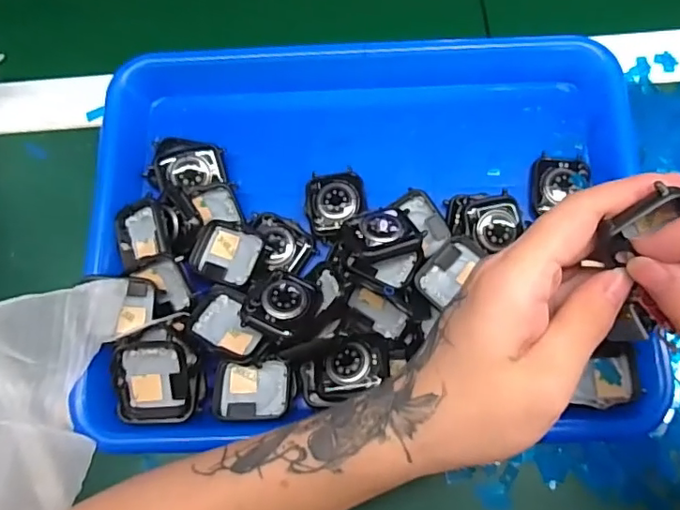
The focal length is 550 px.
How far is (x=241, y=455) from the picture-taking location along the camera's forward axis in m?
0.24

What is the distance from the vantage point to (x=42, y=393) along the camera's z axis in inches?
13.11

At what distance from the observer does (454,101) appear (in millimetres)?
365

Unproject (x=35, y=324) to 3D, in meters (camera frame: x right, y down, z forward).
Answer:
(-0.162, 0.037, 0.304)

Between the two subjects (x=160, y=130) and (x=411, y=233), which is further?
(x=160, y=130)

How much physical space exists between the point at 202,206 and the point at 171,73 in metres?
0.09

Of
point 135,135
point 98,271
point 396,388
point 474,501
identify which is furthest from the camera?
point 135,135

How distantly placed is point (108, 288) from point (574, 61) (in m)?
0.32

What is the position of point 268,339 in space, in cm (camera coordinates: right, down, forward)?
(-4.0, 4.8, 31.2)

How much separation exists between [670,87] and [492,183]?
5.70 inches

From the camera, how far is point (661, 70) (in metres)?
0.36

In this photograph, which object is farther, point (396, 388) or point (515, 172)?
point (515, 172)

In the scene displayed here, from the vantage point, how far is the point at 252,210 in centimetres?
35.5

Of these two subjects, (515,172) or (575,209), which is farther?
(515,172)

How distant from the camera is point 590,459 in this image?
30.6 centimetres

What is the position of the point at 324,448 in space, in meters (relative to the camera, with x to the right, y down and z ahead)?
(-0.006, 0.079, 0.225)

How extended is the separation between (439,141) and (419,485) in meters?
0.22

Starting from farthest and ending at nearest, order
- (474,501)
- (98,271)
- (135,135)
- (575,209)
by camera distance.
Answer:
(135,135), (98,271), (474,501), (575,209)

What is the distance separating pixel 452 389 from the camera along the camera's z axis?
0.20m

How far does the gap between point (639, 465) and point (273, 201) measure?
272 millimetres

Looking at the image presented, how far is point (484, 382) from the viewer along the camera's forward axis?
0.652 ft

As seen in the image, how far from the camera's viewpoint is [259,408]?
1.029ft

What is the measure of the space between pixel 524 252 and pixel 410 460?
93 millimetres
